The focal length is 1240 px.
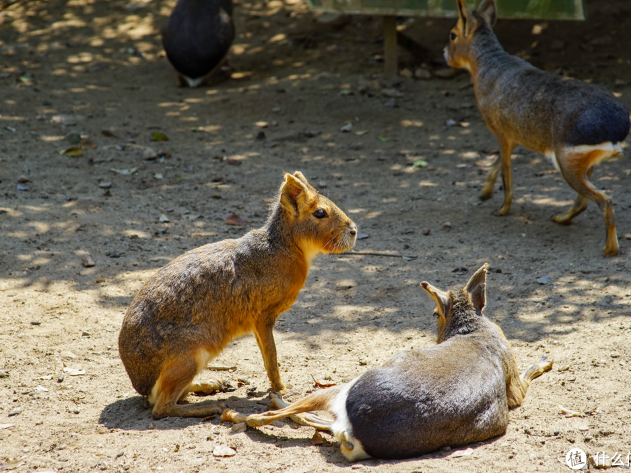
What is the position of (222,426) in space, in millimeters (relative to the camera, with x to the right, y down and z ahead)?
(-521, 1065, 6967)

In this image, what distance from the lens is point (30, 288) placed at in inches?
392

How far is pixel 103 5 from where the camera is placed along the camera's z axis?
25294mm

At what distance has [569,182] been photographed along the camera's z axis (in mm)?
11466

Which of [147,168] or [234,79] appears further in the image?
[234,79]

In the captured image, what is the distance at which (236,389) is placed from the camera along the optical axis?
8.16 metres

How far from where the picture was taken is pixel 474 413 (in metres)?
6.18

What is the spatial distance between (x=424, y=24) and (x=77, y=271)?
13399 millimetres

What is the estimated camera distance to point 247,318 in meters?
7.46

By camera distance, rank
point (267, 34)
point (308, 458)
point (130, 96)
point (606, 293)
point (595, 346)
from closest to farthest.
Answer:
point (308, 458)
point (595, 346)
point (606, 293)
point (130, 96)
point (267, 34)

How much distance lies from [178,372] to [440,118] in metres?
11.7

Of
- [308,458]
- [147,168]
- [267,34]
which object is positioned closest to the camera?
[308,458]

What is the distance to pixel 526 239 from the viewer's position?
12.2m

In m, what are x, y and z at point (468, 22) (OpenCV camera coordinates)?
(1.77, -2.48, 14.35)

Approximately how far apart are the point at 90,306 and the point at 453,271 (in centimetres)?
324

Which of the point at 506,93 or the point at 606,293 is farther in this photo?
the point at 506,93

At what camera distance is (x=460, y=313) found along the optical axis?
24.8 feet

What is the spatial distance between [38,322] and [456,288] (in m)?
3.46

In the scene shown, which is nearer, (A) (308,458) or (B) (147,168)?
(A) (308,458)

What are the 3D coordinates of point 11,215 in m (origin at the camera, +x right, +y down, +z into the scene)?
(-2.94, -0.20, 12.04)

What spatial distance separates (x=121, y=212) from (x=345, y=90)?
24.5 feet

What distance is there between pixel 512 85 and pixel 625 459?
7412 millimetres

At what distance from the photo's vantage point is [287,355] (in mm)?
8853
